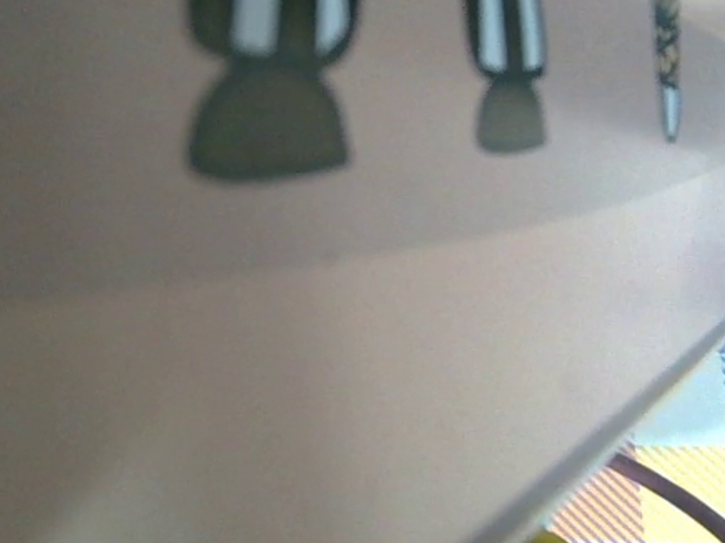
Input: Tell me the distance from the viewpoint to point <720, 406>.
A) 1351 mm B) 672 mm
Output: B)
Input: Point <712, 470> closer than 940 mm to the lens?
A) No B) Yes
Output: B)
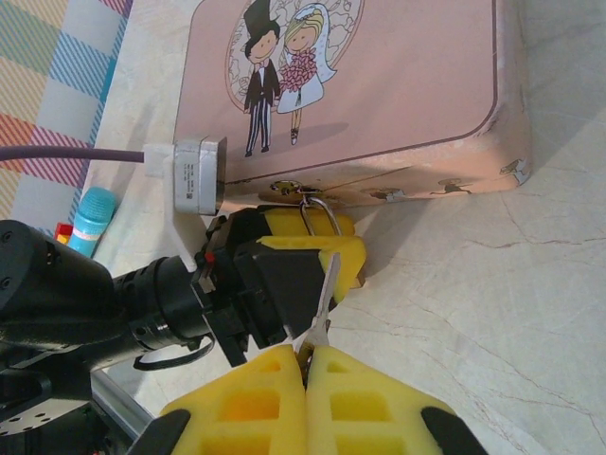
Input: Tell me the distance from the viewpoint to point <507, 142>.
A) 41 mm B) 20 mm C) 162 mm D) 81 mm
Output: C)
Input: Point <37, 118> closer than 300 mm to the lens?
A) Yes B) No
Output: B)
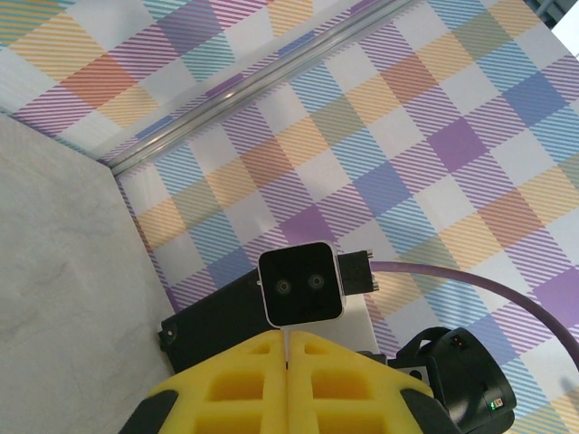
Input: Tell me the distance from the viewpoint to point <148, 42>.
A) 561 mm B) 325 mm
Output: A)
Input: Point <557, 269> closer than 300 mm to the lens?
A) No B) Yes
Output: A)
